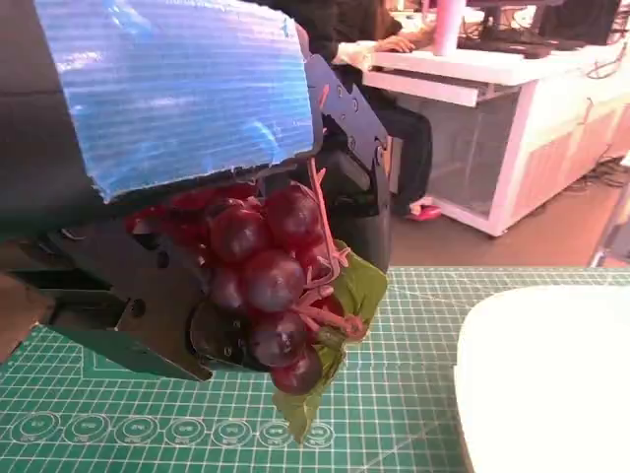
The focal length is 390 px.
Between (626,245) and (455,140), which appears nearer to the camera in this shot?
(626,245)

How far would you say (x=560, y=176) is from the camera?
206.9 centimetres

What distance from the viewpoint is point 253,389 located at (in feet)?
0.89

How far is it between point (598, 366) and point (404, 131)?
5.414ft

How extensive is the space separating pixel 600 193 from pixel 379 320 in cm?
253.1

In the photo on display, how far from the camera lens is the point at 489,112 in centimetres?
159.9

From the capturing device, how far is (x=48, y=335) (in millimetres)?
316

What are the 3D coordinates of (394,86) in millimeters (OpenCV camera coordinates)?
(331, -627, 1581)

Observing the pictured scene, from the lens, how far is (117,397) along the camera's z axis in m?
0.27

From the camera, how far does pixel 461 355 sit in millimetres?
227

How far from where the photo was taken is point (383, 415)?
0.26 metres

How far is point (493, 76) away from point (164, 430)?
1.40m

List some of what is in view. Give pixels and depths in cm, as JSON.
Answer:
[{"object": "grapes", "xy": [268, 281], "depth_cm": 8.8}]

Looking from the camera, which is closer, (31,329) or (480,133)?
(31,329)

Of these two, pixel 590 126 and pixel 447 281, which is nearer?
pixel 447 281

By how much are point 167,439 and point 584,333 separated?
0.30 meters

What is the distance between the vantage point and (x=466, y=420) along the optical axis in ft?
0.64

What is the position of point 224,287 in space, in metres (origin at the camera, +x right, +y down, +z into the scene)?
(-0.021, 0.011, 0.091)
